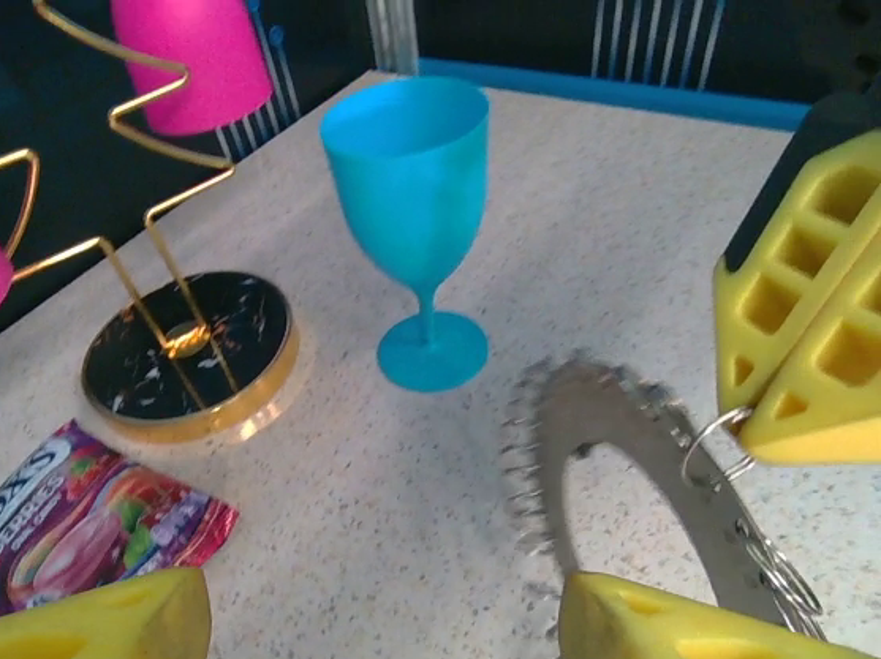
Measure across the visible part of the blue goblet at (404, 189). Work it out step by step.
Physical span ≈ 18.2 cm
Opposite edges: (403, 386), (405, 78)
Span in the image = √((405 - 403)² + (386 - 78)²) = 308 px
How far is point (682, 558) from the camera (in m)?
0.297
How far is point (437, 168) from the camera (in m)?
0.276
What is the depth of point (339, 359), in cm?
42.8
